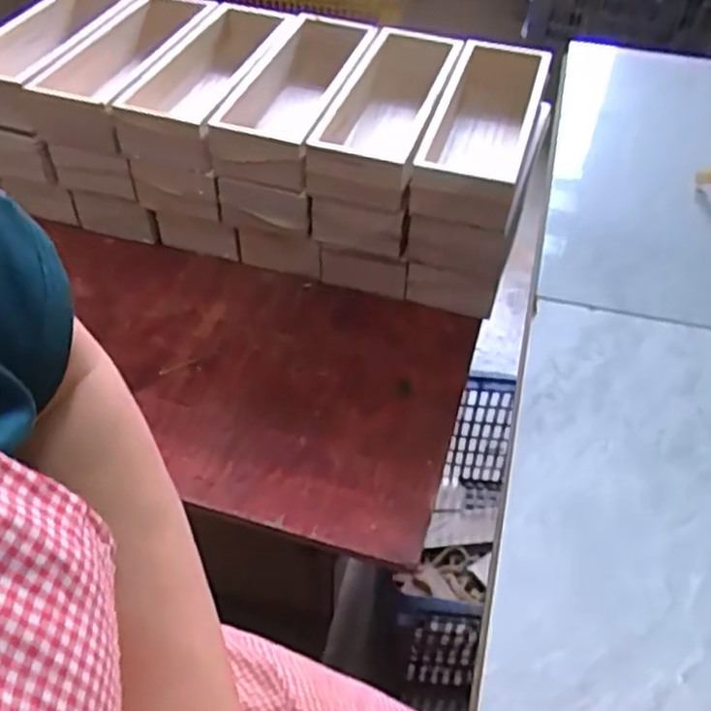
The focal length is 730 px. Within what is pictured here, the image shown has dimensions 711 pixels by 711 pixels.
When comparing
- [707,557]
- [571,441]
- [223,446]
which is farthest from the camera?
[223,446]

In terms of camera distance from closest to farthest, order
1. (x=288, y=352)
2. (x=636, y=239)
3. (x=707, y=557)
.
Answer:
(x=707, y=557) → (x=636, y=239) → (x=288, y=352)

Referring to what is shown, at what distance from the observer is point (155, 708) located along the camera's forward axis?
255mm

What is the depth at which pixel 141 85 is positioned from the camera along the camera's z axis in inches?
35.88

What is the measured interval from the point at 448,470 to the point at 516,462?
30.37 inches

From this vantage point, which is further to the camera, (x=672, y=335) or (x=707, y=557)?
(x=672, y=335)

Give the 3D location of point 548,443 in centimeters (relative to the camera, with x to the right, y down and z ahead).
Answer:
(11.2, 5.1, 42.1)

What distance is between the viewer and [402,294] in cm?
83.8

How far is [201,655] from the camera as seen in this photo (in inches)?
10.78

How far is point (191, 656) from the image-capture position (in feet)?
0.888

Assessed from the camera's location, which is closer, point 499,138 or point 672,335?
point 672,335

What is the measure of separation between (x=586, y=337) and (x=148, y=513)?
313 millimetres

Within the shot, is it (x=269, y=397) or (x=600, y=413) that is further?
(x=269, y=397)

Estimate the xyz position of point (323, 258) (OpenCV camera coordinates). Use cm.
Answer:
(-3.7, -11.2, 83.9)

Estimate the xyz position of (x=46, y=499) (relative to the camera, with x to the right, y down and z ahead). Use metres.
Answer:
(-0.074, 0.034, 0.173)

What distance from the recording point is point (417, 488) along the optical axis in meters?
0.682

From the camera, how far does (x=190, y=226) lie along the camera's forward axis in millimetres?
868

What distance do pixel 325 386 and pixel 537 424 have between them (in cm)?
36.6

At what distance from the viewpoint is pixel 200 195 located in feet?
2.674

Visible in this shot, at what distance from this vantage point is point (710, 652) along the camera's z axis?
0.342m

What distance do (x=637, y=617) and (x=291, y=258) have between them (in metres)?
0.598

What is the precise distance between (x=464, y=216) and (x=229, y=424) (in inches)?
12.46

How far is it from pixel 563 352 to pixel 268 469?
1.086 feet
